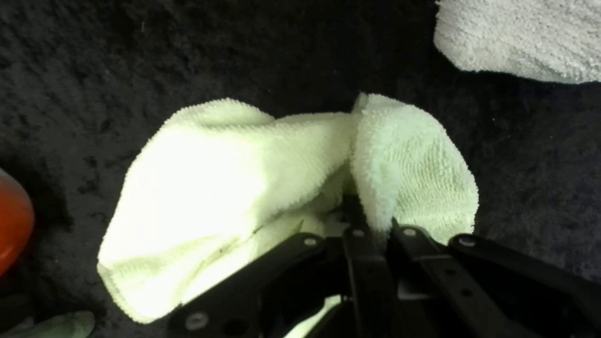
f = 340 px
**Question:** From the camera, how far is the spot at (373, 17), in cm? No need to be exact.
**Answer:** Approx. 18 cm.

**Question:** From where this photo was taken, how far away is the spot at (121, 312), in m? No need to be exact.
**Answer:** Approx. 0.23 m.

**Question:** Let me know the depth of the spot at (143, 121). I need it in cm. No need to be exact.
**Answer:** Approx. 19 cm.

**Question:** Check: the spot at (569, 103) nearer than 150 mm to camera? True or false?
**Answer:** False.

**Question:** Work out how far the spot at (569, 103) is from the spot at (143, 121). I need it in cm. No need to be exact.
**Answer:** Approx. 23 cm.

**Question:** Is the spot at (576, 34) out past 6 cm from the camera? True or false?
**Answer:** True.

